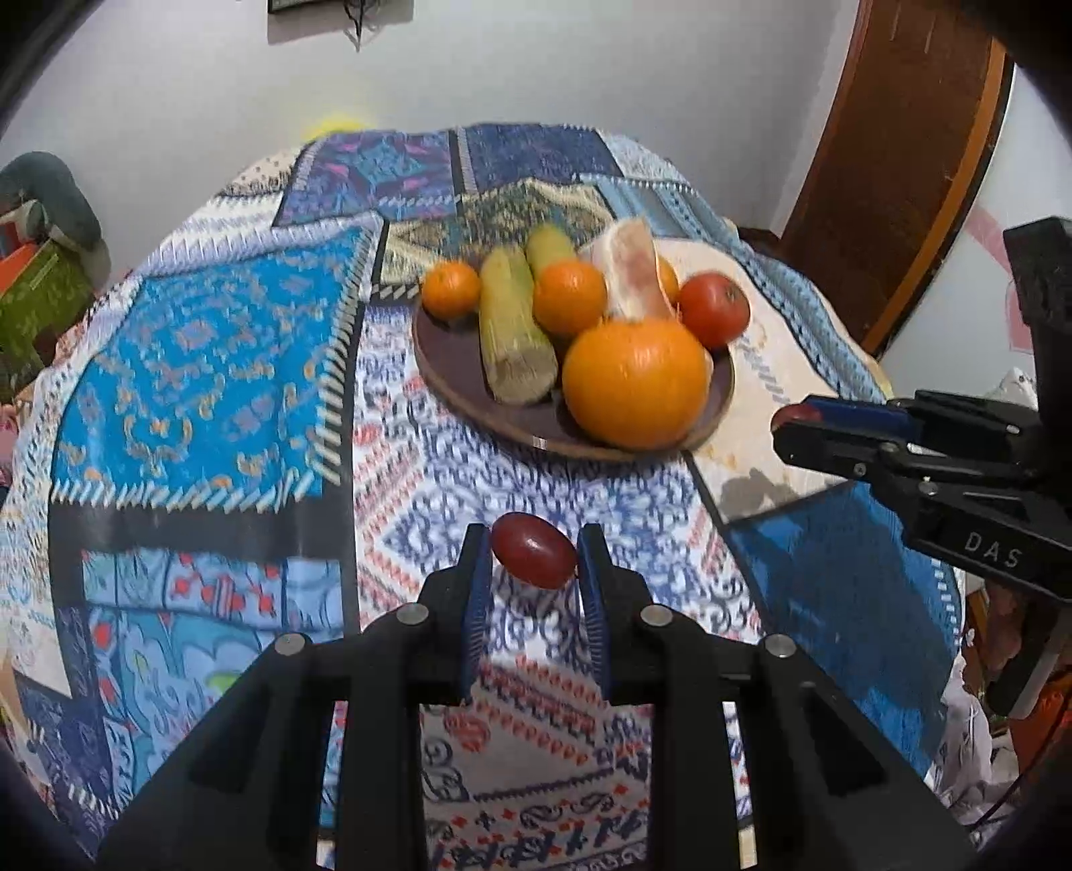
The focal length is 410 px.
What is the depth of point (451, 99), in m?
0.923
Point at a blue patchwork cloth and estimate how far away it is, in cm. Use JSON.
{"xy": [202, 376], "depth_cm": 18.7}
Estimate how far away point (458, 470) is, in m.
0.182
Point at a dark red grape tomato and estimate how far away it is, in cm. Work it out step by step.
Location: (534, 551)
Opposite edges: (516, 579), (552, 524)
Size in the image = sqrt((552 - 516)^2 + (579 - 524)^2) = 66 px
Actual size ≈ 2.0 cm
Depth = focal length * actual size / size in the image = 410 * 2.0 / 66 = 12.4 cm
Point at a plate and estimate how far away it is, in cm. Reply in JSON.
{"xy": [456, 376], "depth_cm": 20.2}
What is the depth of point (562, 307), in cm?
18.1
